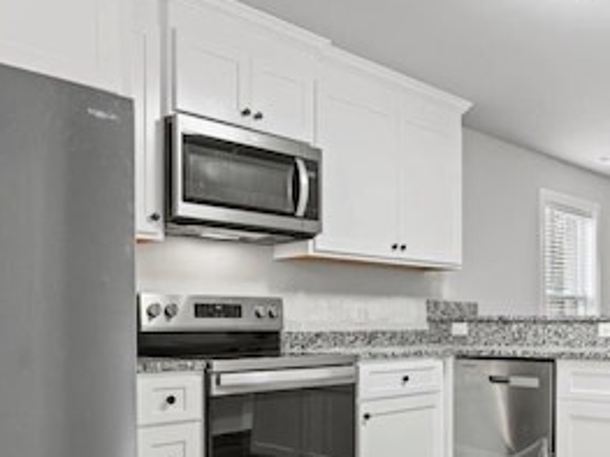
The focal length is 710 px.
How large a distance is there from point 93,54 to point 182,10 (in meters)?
0.68

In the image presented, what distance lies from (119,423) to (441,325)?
8.54 feet

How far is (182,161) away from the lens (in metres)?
2.87

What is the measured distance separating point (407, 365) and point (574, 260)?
9.69 feet

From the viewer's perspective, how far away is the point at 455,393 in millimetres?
3498

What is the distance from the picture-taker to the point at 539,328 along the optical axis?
3733 mm

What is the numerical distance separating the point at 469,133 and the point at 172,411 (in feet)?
10.2

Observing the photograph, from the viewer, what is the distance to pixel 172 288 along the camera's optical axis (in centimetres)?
314

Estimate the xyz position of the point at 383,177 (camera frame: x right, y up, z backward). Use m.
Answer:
(0.42, 0.25, -3.73)

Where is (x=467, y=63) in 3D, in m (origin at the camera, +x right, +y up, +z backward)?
(0.85, 0.84, -3.73)

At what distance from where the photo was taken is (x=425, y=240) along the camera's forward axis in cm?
387

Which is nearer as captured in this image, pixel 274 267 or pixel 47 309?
pixel 47 309

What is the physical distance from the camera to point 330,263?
3819 millimetres

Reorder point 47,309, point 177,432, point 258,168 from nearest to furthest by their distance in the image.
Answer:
point 47,309 → point 177,432 → point 258,168

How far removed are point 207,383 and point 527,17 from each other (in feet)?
6.84

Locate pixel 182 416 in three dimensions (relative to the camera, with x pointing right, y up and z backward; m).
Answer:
(-0.43, -0.68, -2.56)

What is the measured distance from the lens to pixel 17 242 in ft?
6.88

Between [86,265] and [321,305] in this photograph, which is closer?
[86,265]

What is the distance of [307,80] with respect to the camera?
3.45m

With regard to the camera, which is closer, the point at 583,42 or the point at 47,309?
the point at 47,309

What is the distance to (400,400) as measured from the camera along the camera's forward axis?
3310 millimetres

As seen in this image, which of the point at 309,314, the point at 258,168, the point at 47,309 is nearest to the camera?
the point at 47,309

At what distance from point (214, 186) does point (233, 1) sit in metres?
0.80
